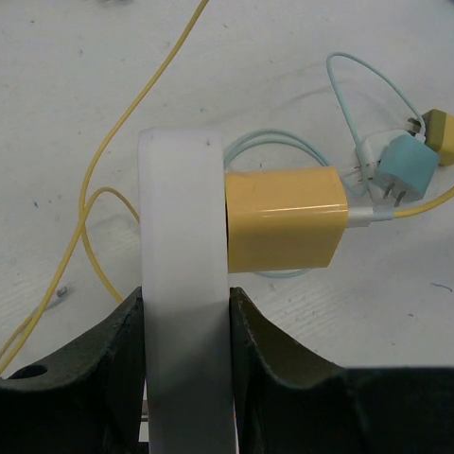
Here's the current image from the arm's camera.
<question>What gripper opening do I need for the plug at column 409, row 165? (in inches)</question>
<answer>1.7in</answer>
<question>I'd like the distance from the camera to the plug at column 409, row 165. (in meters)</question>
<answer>0.307m</answer>
